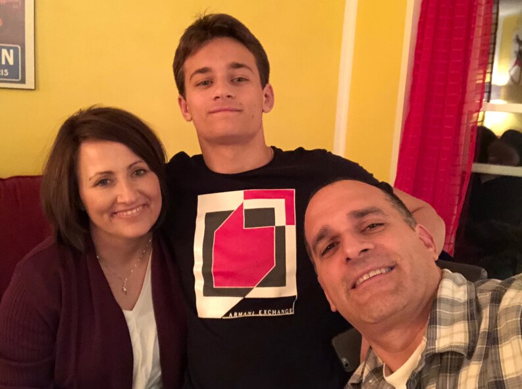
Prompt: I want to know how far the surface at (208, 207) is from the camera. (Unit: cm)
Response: 108.2 cm

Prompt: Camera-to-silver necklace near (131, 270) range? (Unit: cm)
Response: 109.1 cm

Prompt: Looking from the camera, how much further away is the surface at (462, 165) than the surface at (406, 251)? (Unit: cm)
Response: 53.6 cm

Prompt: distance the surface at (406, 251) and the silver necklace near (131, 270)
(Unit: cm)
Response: 47.0 cm

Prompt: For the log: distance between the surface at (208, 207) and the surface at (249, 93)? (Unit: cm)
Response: 20.1 cm

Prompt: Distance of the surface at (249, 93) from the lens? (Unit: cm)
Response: 109.8 cm

